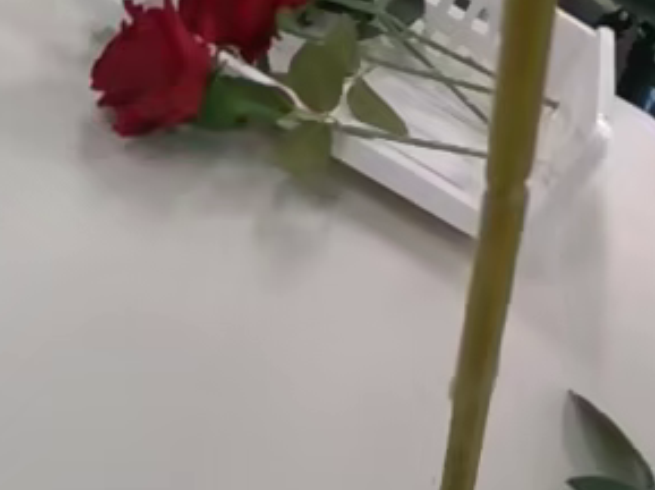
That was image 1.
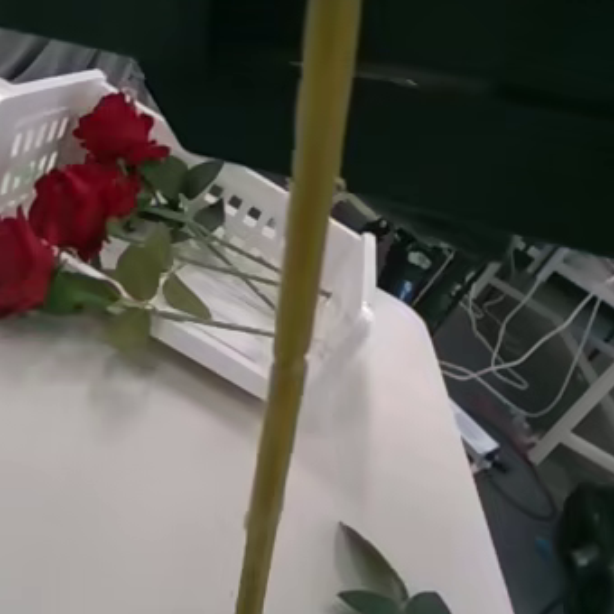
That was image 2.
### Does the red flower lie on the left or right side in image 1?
Left.

